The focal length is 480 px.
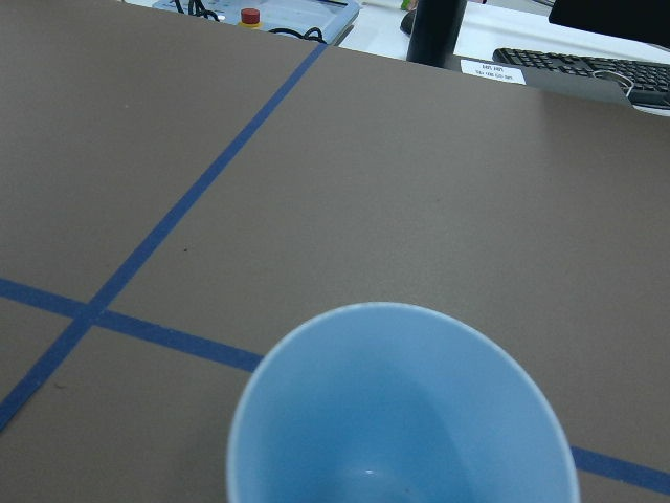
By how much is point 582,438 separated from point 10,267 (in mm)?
295

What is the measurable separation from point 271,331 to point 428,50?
620 millimetres

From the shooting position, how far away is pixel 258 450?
0.476ft

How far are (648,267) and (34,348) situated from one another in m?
0.35

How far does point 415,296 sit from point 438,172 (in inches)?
5.13

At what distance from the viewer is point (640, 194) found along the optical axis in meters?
0.37

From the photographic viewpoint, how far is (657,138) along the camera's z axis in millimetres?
441

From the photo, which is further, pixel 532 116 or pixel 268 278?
pixel 532 116

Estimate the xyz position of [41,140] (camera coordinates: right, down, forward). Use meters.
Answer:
(-0.207, -0.077, 0.340)

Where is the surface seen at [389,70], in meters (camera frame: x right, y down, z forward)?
(0.056, -0.182, 0.491)

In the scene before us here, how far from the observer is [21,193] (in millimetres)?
298

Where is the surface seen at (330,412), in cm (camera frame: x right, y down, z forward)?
(-0.2, 5.9, 17.6)

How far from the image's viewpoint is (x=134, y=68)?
0.44 metres

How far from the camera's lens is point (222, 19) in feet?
2.42

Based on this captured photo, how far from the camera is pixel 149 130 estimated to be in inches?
14.33

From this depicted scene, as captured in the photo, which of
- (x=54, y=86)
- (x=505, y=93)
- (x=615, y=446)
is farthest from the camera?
(x=505, y=93)

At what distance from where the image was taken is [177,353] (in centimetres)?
22.7

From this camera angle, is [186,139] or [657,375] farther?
[186,139]

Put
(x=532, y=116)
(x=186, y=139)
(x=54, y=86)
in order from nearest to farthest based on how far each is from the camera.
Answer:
(x=186, y=139)
(x=54, y=86)
(x=532, y=116)

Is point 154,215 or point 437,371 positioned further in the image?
point 154,215

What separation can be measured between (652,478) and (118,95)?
43.2 cm

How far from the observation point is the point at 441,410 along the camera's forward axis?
6.78 inches

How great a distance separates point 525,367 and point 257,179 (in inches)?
8.07
